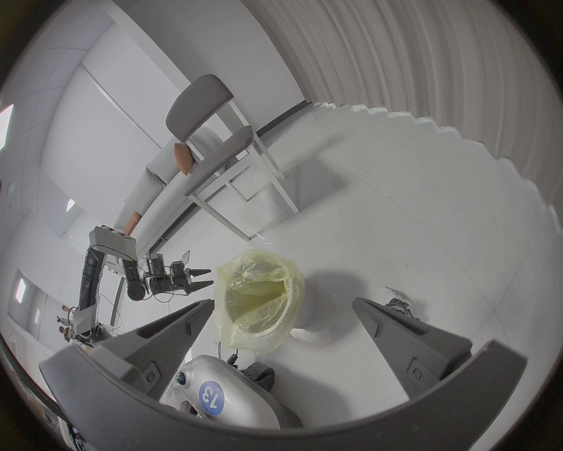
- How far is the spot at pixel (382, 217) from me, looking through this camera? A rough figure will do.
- ~53 centimetres
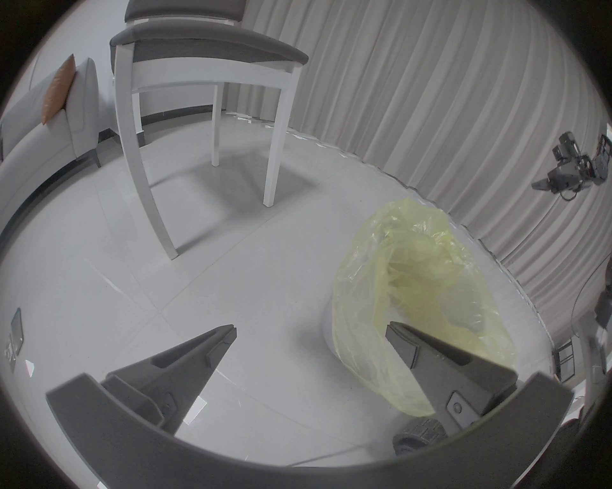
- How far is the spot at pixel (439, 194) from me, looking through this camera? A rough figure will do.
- ~103 centimetres
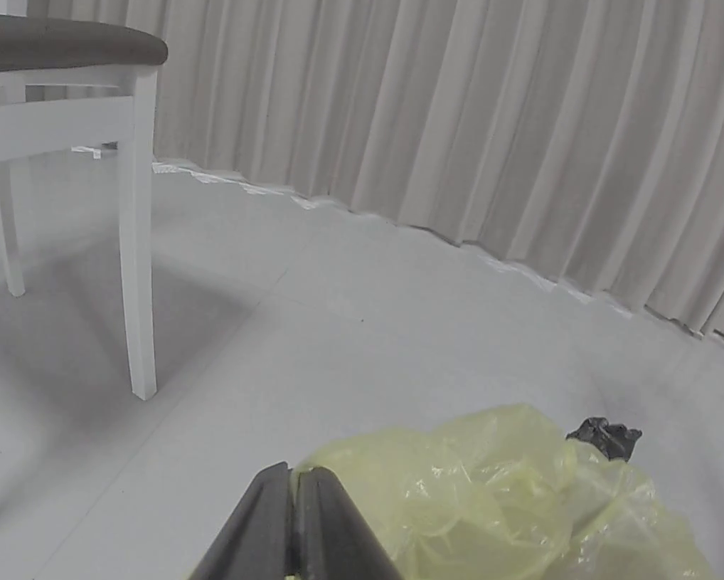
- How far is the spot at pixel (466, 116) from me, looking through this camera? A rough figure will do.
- ~117 centimetres
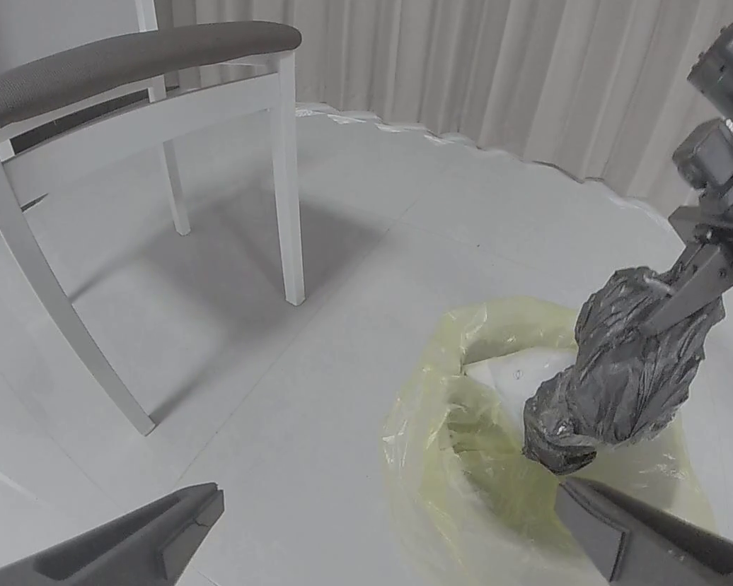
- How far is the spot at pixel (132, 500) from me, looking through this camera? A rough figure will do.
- ~38 centimetres
